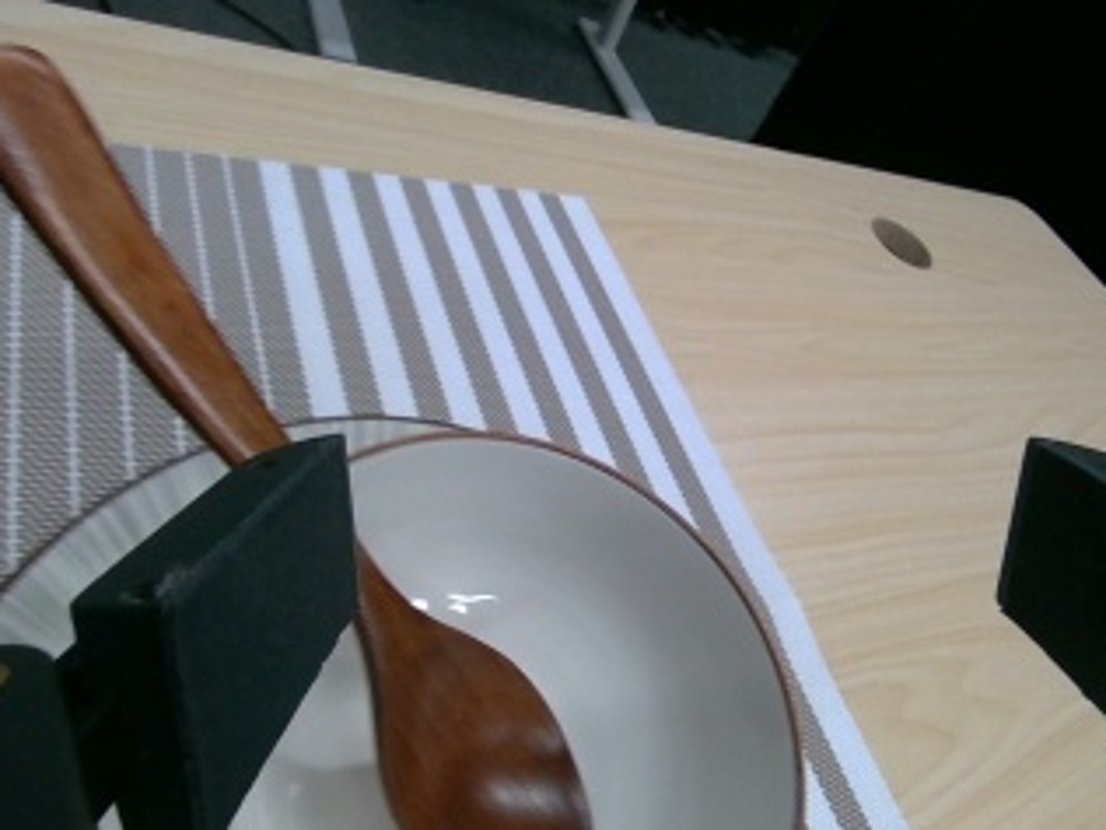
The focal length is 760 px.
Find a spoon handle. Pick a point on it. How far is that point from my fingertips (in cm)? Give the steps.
Where the fingertips would meet: at (677, 471), depth ≈ 11.4 cm
Spoon handle: at (22, 113), depth ≈ 11.1 cm
Ahead = object depth - fingertip depth = 11.1 - 11.4 = -0.3 cm
Right of the fingertips ≈ -9.7 cm
Down from the fingertips ≈ -5.3 cm
Total distance = sqrt(ahead^2 + right^2 + down^2) = sqrt((-0.3)^2 + (-9.7)^2 + (-5.3)^2) = 11.1 cm
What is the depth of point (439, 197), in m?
0.33
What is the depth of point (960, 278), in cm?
52.0
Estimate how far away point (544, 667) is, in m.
0.20
